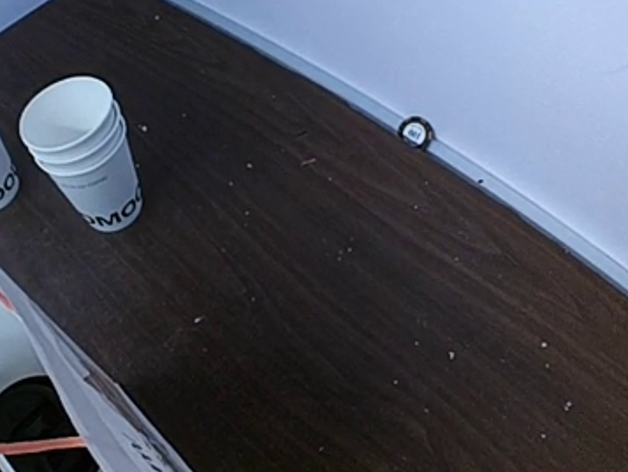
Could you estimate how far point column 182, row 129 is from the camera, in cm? Roughly 64.9cm.
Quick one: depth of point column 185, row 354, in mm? Depth: 504mm.
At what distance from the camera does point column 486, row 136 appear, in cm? Depth: 58.9cm.
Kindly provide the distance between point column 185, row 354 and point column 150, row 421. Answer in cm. Looks like 6.7cm.
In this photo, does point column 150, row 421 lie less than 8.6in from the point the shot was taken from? No
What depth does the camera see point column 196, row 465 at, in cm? Roughly 45.0cm from the viewpoint.
